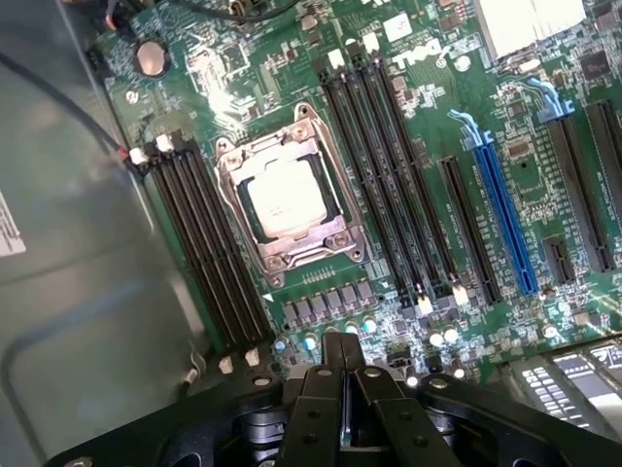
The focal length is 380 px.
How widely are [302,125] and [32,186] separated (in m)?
0.14

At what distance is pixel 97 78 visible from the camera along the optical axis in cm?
24.8

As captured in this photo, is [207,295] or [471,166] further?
[207,295]

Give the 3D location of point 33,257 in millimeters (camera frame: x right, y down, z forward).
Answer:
(-123, 9, 168)

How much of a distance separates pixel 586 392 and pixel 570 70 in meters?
0.17

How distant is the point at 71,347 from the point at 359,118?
7.40 inches

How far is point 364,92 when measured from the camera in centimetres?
21.8

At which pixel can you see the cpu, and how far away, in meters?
(286,197), 0.235 meters

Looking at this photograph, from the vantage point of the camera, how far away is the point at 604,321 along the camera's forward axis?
0.22 meters

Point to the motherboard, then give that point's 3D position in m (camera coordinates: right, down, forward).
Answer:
[457, 125], at (0.084, -0.064, 0.218)

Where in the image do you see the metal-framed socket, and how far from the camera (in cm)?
(335, 239), 23.5 cm

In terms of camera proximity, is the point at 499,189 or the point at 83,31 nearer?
the point at 499,189

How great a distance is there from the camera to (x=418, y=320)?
24.1 centimetres

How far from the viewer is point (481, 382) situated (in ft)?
0.79

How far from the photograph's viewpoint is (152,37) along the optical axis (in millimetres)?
241

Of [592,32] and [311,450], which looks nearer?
[311,450]

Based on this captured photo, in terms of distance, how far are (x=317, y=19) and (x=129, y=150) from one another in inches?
5.83

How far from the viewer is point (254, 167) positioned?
0.777 feet

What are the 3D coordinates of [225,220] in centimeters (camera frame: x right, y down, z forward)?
(-5.5, -1.1, 24.9)

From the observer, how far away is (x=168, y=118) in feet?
0.81
